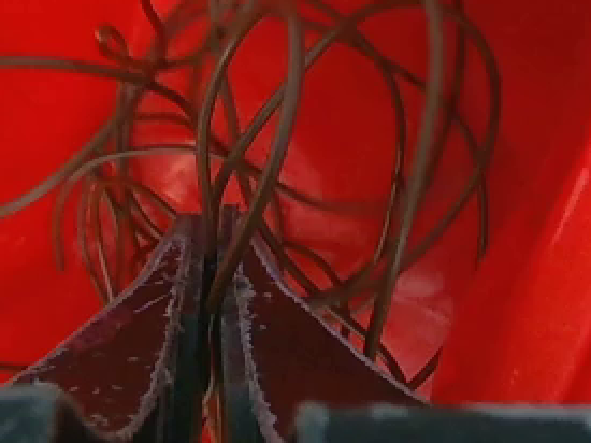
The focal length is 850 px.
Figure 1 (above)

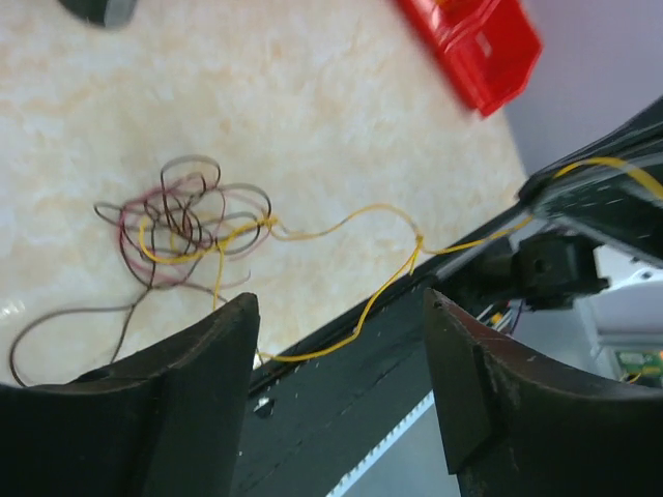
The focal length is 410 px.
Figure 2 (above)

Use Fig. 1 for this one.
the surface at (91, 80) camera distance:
18.1 centimeters
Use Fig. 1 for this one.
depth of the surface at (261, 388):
7.8 centimeters
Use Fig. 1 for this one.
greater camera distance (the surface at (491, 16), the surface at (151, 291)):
the surface at (491, 16)
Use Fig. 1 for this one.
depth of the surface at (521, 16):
16.3 centimeters
